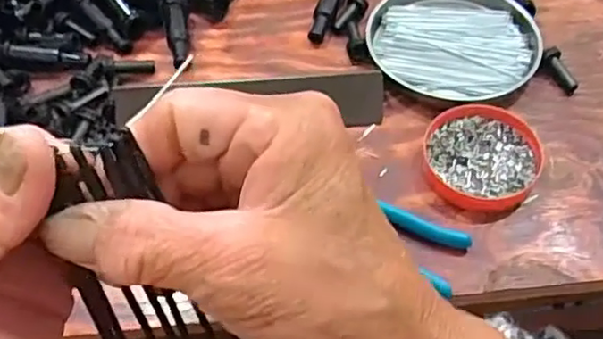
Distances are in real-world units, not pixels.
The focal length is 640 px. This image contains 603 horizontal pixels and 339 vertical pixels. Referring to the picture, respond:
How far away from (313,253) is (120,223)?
0.182ft

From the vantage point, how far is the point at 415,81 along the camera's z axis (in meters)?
0.496

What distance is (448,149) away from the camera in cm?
44.8

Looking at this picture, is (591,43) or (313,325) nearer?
(313,325)

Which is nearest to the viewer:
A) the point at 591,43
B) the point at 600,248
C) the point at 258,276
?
the point at 258,276

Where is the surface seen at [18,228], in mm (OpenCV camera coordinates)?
(-77, 16, 181)

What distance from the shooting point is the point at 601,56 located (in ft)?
1.673

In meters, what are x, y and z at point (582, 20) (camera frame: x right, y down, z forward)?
(0.242, -0.128, 0.537)

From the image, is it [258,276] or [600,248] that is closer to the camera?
[258,276]

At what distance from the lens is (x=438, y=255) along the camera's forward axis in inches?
16.10

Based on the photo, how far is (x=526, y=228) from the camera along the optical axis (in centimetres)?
41.5

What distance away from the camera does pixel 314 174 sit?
0.595ft

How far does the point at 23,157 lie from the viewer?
17.4 centimetres

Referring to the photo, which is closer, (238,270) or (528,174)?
(238,270)

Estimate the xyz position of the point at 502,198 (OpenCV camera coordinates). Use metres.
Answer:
(0.135, 0.020, 0.424)

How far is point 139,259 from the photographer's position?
179mm

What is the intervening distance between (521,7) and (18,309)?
44.0 cm

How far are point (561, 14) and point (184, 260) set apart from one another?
47.5 centimetres

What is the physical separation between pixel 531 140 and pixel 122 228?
34.1 cm

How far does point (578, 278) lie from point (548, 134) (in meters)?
0.120

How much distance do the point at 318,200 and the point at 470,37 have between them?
1.275 feet

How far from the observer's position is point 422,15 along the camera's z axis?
1.752 ft

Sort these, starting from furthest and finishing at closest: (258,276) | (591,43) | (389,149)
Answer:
1. (591,43)
2. (389,149)
3. (258,276)
